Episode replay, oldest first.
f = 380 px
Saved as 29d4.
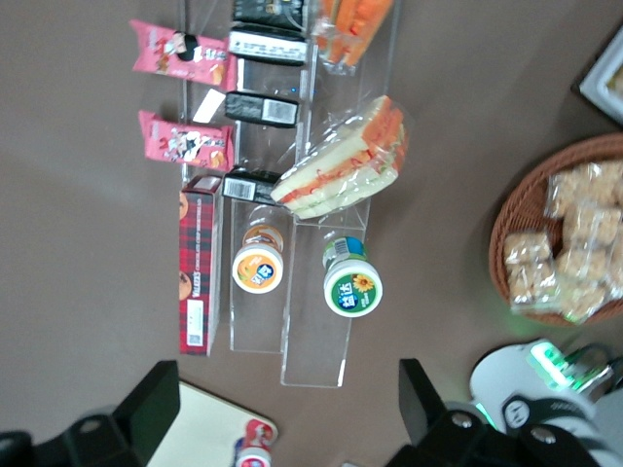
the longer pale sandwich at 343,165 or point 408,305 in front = The longer pale sandwich at 343,165
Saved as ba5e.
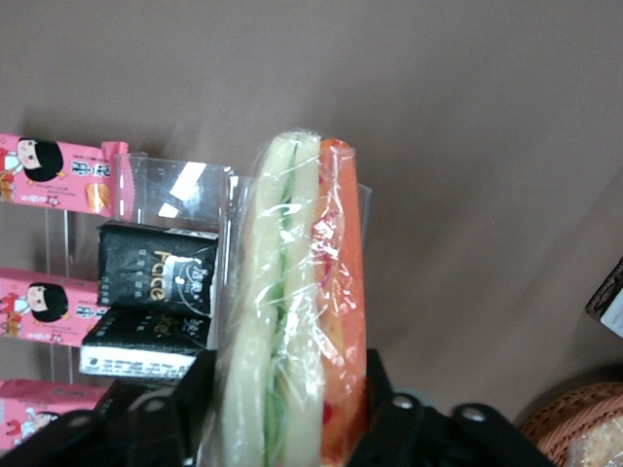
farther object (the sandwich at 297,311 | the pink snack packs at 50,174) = The pink snack packs
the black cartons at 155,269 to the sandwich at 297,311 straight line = 14 cm
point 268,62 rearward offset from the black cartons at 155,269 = 9 cm
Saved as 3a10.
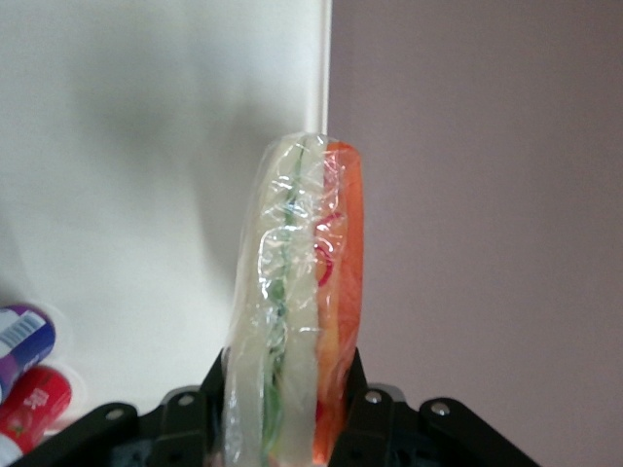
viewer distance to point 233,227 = 29 cm
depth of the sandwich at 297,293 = 12 cm
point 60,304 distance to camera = 29 cm
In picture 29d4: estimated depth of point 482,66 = 50 cm
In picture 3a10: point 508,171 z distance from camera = 31 cm
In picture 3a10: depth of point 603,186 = 32 cm
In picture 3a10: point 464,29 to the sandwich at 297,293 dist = 25 cm
